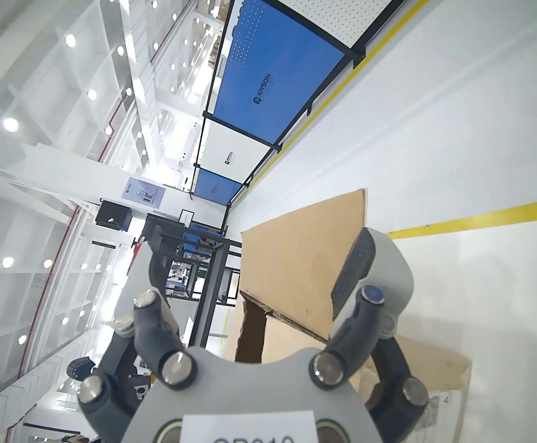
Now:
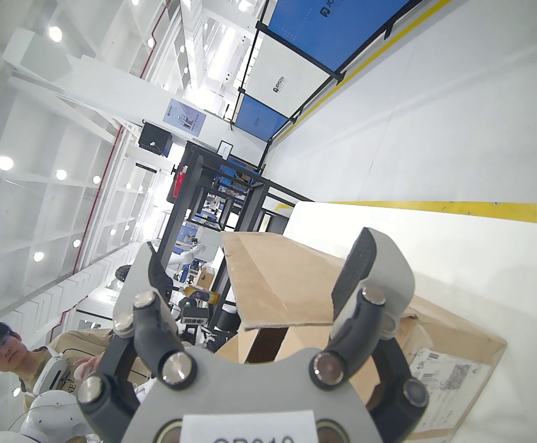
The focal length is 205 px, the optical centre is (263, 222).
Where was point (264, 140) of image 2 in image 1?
[223, 205]
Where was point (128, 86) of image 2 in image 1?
[83, 169]
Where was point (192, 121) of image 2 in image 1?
[151, 195]
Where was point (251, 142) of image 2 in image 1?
[211, 207]
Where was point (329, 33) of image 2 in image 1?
[267, 113]
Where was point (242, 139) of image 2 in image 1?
[202, 206]
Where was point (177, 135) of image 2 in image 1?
[137, 209]
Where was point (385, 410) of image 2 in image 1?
on the gripper
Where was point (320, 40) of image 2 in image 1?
[260, 118]
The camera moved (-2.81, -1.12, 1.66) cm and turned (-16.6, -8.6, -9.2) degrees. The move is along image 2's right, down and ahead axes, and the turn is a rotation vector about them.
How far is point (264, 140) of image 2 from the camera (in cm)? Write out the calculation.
Same point in image 1: (223, 205)
Lens distortion: small
With the camera's turn undone = (223, 205) rotated by (16.6, 8.6, 9.2) degrees = (261, 139)
Parallax in x = 261 - 264 = -3 px, too small to triangulate
Depth by eye ~ 392.7 cm
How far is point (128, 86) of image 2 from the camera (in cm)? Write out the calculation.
Same point in image 1: (83, 169)
Lens distortion: too large to triangulate
Depth by eye ~ 322.9 cm
